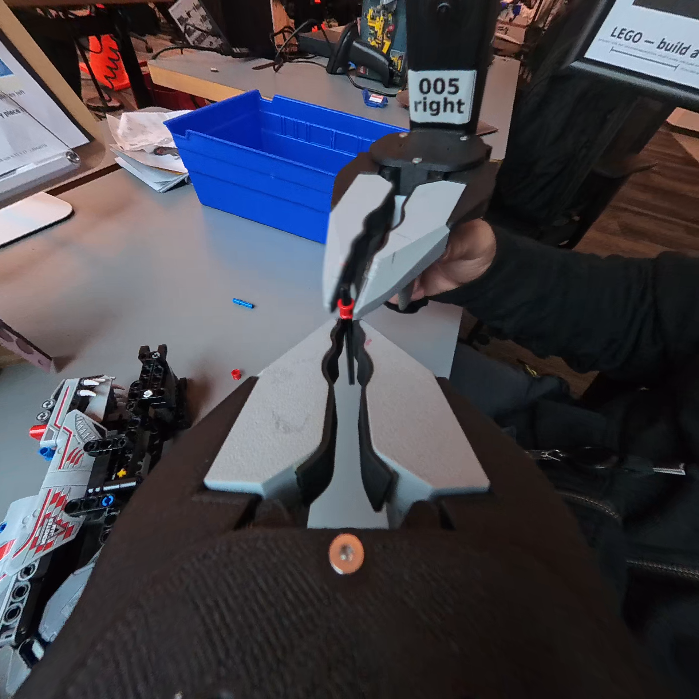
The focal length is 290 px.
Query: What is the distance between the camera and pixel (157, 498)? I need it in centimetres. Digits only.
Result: 6.2
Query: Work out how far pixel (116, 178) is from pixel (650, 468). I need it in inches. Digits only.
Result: 28.5
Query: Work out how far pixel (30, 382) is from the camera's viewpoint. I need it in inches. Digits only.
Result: 9.8
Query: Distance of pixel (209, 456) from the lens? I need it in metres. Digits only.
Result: 0.070
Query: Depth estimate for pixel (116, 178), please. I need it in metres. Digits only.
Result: 0.460
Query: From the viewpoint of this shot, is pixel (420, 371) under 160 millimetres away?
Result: Yep.
